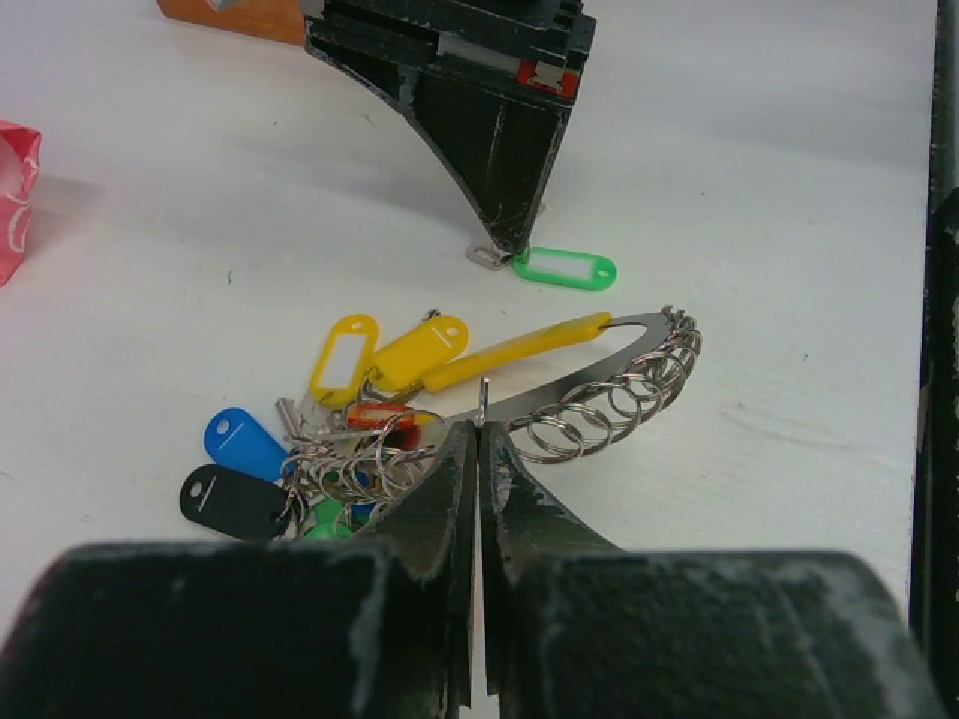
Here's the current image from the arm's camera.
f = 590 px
[request] A scan reads the image's pixels row by row starting from the bottom. Which does it reach first, the green tag at (585, 270) or the blue tag at (237, 442)?
[reply] the blue tag
[request] If you stuck a marker halfway between the yellow tag at (337, 378) and the green tag at (585, 270), which side of the marker would the yellow tag at (337, 378) be on, right or left?
[reply] left
[request] Which half of the photo, left or right, would you crop off to get rid of the blue tag at (237, 442)?
[reply] left
[request] From the camera's perspective, is 'to the left of the black tag at (225, 501)' a wrong description of where the green tag at (585, 270) is?
[reply] yes
[request] To separate the blue tag at (237, 442) from the gripper, is it good advice to move the blue tag at (237, 442) toward the camera image's left?
[reply] yes
[request] Would at least one of these be false in the camera view: 'the black tag at (225, 501) is right of the gripper', 'the gripper is left of the black tag at (225, 501)'?
[reply] yes
